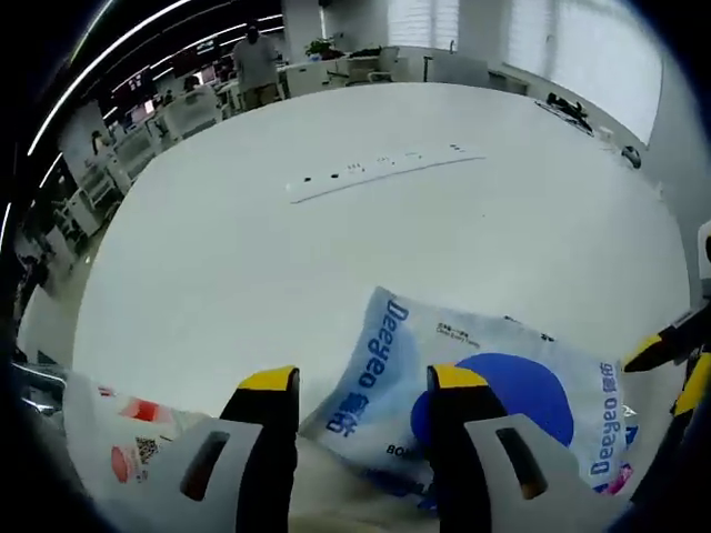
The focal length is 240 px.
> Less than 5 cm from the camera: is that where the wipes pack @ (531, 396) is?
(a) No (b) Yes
a
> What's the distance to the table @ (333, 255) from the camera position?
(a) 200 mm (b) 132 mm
a
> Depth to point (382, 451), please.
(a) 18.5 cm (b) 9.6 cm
b
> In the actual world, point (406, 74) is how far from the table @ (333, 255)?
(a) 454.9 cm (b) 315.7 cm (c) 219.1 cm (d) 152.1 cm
b
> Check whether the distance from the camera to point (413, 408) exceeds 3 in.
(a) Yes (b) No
a
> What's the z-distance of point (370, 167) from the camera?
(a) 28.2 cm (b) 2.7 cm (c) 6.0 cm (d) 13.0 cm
a
